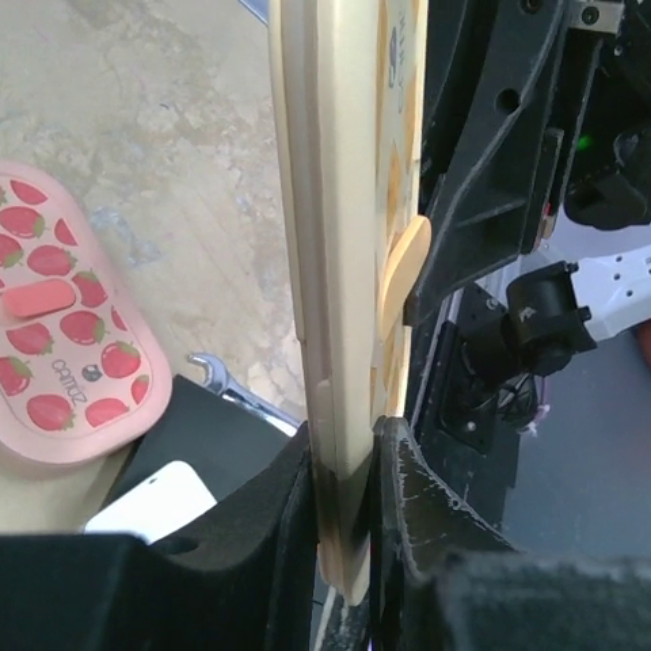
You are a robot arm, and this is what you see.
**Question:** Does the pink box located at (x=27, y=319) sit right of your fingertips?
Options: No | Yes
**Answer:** No

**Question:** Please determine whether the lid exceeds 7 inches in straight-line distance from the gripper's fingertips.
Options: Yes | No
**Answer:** No

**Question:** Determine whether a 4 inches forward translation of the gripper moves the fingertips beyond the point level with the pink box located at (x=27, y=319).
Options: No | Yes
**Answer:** No

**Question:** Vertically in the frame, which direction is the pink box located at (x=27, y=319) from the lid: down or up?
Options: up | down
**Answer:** down

